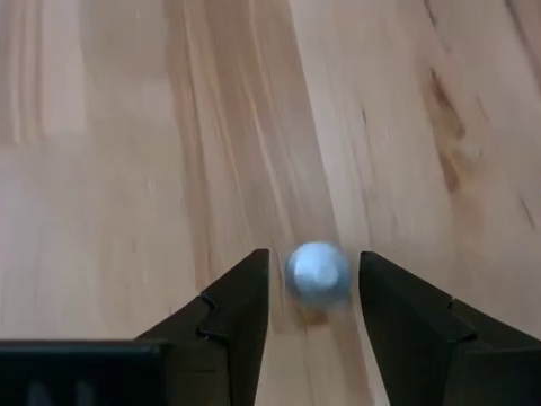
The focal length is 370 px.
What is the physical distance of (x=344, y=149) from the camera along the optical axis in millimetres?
139

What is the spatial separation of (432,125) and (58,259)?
0.149m

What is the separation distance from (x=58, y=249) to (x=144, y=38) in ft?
0.296

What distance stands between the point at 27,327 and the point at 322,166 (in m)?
0.121

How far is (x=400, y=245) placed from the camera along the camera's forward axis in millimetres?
130

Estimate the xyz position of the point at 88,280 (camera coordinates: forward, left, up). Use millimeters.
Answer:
(134, 65, -28)

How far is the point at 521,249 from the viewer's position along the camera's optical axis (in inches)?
5.03

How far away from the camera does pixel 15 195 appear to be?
142 millimetres

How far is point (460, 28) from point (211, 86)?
0.105m

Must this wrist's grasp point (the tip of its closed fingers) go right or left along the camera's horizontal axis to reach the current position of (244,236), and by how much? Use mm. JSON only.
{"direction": "left", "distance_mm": 25}

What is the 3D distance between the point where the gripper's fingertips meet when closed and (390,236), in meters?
0.037

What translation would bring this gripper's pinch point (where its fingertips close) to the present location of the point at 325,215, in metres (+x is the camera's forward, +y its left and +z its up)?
(0.025, -0.005, 0.015)

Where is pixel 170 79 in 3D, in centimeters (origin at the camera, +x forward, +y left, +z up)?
(14.9, 4.0, 5.0)

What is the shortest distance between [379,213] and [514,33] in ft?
0.317

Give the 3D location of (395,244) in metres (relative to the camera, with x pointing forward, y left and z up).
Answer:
(0.131, -0.045, -0.015)

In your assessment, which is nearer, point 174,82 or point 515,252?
point 515,252

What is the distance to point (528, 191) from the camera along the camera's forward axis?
5.19 inches

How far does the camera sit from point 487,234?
0.130 m

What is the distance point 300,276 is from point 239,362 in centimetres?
2.6

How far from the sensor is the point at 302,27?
0.151 metres

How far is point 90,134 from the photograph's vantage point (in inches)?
5.72

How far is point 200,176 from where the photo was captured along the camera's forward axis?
140mm

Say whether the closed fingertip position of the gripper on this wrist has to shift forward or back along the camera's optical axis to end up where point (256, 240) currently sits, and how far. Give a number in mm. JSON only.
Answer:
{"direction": "forward", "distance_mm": 25}
